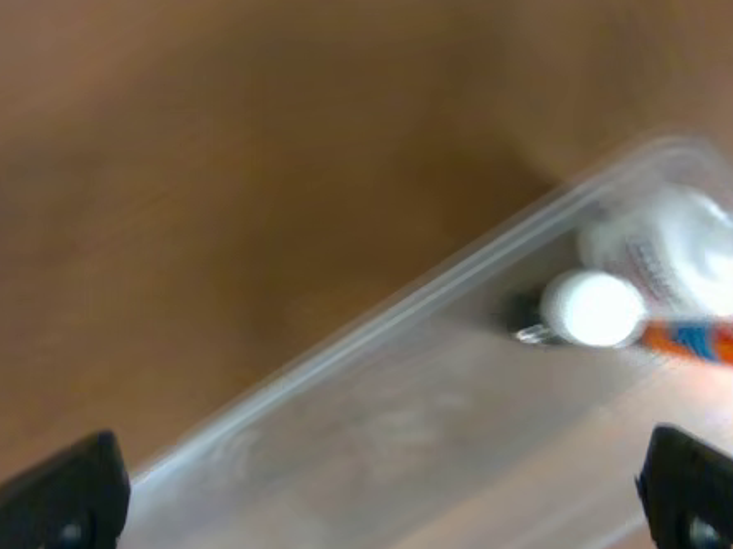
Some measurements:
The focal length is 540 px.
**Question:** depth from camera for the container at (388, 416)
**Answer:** ~324 mm

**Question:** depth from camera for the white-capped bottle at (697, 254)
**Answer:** ~211 mm

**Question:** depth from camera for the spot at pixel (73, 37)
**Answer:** ~348 mm

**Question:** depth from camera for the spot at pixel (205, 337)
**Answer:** ~333 mm

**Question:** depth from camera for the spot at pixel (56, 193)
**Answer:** ~344 mm

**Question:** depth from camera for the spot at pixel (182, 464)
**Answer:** ~330 mm

